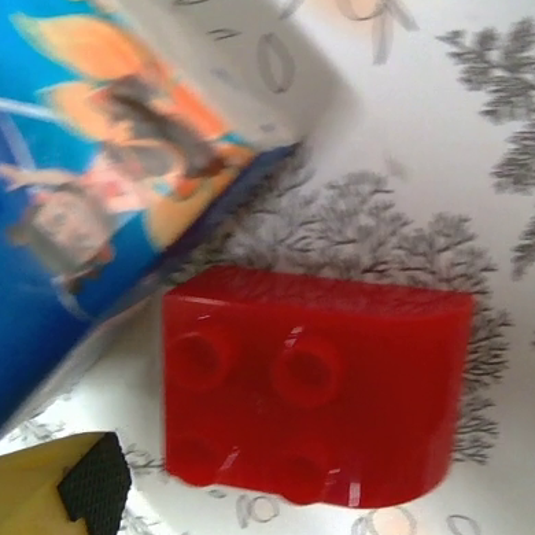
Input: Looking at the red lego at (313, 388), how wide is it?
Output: 4.7 cm
